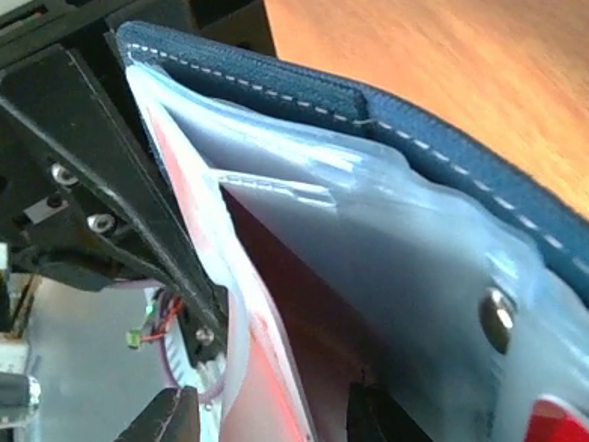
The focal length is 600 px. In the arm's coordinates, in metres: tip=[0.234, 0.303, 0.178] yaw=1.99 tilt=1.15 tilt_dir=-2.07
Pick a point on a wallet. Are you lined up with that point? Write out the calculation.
Wallet: pixel (383, 254)
Going straight down, the gripper lands at: (304, 419)
Gap right in the picture ≈ 0.032 m
Gap up in the picture ≈ 0.018 m
Picture right, in the arm's axes = (cos(yaw), sin(yaw)) = (cos(1.99), sin(1.99)) = (-0.407, 0.913)
Picture up, in the arm's axes = (-sin(yaw), cos(yaw)) = (-0.913, -0.407)
Move = gap right × picture right + gap up × picture up = 0.032 × (-0.407, 0.913) + 0.018 × (-0.913, -0.407) = (-0.029, 0.022) m
New position = tip + move = (0.234, 0.303) + (-0.029, 0.022) = (0.205, 0.325) m
Length of the move = √((-0.029)² + 0.022²) = 0.036 m
Lined up (within 0.02 m)? 0.036 ≥ 0.02, so no
